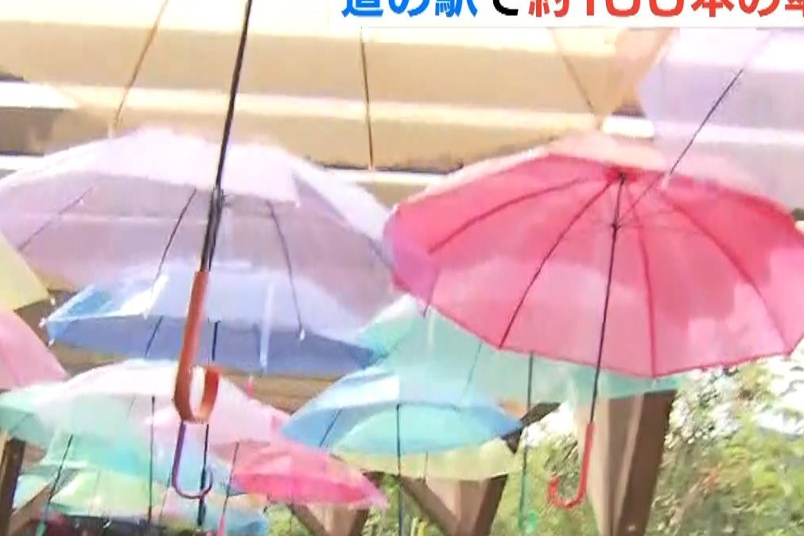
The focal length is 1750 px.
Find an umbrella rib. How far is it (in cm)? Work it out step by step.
Location: (551, 254)
Endpoints: (498, 344), (615, 180)
Size in pixels = √((615 - 498)² + (344 - 180)²) = 201 px
True size ≈ 46.2 cm
Distance = focal length · true size / size in pixels = 1750 · 46.2 / 201 = 402.2 cm
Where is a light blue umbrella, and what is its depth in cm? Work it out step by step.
Location: (226, 329)
Endpoints: (52, 313), (354, 332)
Size in pixels = √((354 - 52)² + (332 - 313)²) = 303 px
True size ≈ 78.7 cm
Distance = focal length · true size / size in pixels = 1750 · 78.7 / 303 = 454.5 cm
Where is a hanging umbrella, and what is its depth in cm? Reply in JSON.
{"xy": [616, 254], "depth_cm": 401.8}
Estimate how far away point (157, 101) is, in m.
3.812
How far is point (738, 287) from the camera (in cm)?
390.6
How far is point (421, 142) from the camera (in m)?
3.974
